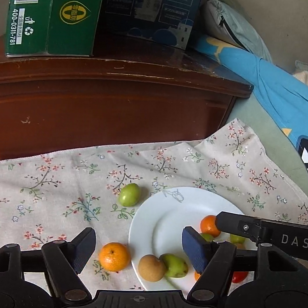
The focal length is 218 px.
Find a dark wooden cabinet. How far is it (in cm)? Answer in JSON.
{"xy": [104, 109], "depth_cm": 31.6}
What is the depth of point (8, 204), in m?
0.257
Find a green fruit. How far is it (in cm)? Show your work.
Position in the image: (129, 194)
Edge pixels: (127, 207), (133, 183)
Apparent span = sqrt((133 - 127)^2 + (207 - 183)^2) = 25 px
Actual span ≈ 3.4 cm
Distance from the camera = focal length * actual span / apparent span = 218 * 3.4 / 25 = 29.6 cm
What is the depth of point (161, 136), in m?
0.401
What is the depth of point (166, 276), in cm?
23.7
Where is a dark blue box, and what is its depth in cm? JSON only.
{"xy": [150, 10], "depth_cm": 39.4}
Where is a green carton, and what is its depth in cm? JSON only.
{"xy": [49, 15], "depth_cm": 18.0}
